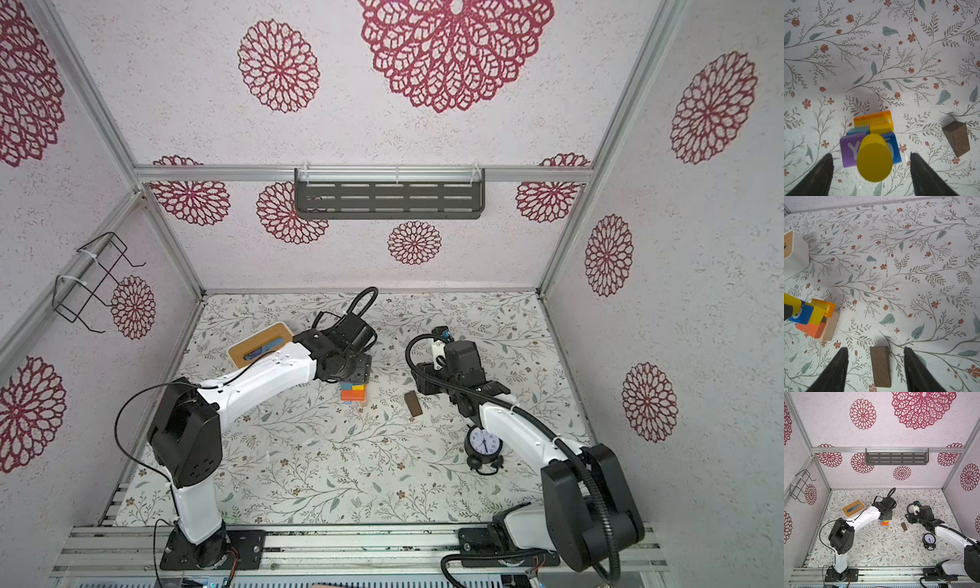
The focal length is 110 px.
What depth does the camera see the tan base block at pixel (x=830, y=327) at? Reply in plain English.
The camera is 24 cm from the tan base block at pixel (x=830, y=327).
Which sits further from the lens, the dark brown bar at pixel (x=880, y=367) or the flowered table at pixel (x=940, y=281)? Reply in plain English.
I'd go with the flowered table.
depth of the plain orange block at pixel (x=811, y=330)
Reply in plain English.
That's 21 cm.
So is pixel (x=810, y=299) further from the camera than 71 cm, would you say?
nope
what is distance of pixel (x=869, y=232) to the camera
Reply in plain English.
Pixel (x=869, y=232) sits about 34 cm away.
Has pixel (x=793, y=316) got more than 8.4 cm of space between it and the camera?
yep
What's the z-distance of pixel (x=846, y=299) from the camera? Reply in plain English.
Roughly 27 cm.
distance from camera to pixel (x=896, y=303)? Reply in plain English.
The depth is 24 cm.
